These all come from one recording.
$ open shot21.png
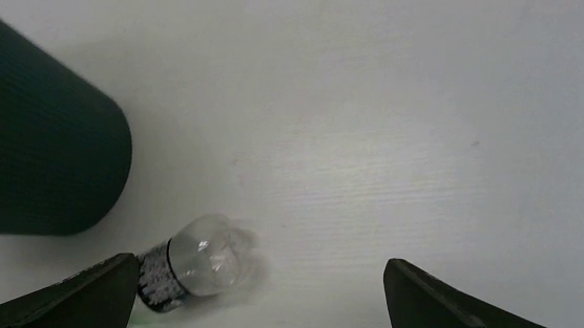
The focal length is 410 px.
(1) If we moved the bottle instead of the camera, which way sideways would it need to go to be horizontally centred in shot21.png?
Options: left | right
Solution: right
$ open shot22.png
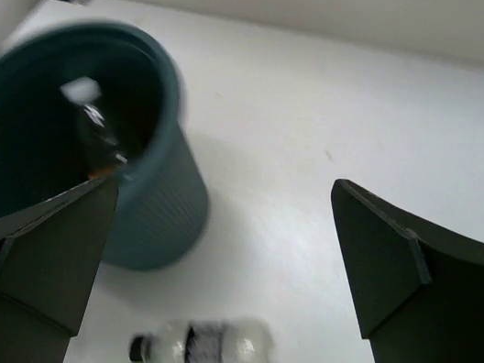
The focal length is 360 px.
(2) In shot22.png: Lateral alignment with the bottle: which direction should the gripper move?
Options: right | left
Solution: left
